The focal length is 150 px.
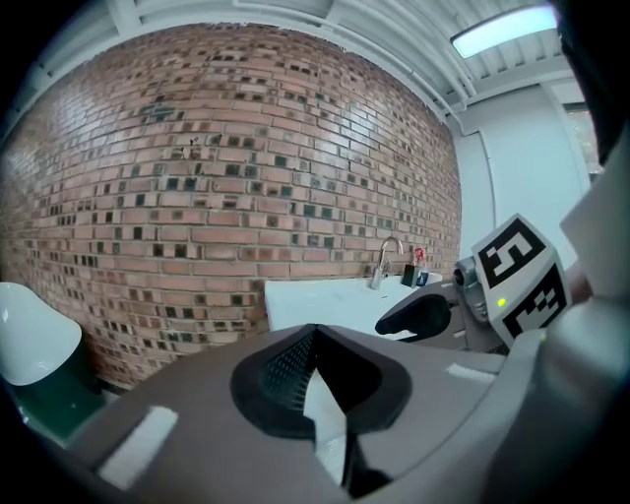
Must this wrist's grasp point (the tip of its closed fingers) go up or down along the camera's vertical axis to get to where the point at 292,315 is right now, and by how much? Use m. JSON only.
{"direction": "down", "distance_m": 0.130}

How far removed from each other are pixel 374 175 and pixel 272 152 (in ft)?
1.672

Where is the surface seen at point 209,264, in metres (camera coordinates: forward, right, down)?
(0.465, -0.375, 0.048)

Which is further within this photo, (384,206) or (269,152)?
(384,206)

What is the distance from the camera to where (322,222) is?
60.9 cm

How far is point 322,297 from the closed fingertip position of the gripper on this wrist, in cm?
45.2

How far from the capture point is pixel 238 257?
1.650ft

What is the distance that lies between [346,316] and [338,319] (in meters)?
0.036

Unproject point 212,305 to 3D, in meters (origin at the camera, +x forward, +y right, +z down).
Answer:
(0.480, -0.387, 0.208)

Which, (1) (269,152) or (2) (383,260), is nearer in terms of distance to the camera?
(1) (269,152)

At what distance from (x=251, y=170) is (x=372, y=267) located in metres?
0.704

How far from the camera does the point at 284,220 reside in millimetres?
551

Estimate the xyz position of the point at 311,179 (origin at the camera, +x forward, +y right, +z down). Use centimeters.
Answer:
(57.1, -1.1, -29.2)

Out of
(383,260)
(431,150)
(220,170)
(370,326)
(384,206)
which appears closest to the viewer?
(370,326)

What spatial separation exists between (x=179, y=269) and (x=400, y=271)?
3.582ft

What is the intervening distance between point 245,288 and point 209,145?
562 mm

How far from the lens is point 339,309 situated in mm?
480

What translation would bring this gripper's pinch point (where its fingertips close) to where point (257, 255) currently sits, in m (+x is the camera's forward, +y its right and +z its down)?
(0.417, -0.217, -0.037)

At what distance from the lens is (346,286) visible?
25.40 inches

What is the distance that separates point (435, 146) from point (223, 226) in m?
1.720

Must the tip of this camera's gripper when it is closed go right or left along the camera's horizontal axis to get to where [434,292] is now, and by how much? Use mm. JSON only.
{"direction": "right", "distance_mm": 135}

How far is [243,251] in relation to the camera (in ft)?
1.663

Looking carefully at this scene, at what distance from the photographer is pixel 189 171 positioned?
0.400m

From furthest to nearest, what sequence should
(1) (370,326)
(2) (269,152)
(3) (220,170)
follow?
(2) (269,152), (3) (220,170), (1) (370,326)

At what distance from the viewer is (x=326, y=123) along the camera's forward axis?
565 millimetres

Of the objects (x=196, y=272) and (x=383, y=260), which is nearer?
(x=196, y=272)

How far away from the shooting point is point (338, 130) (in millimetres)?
590
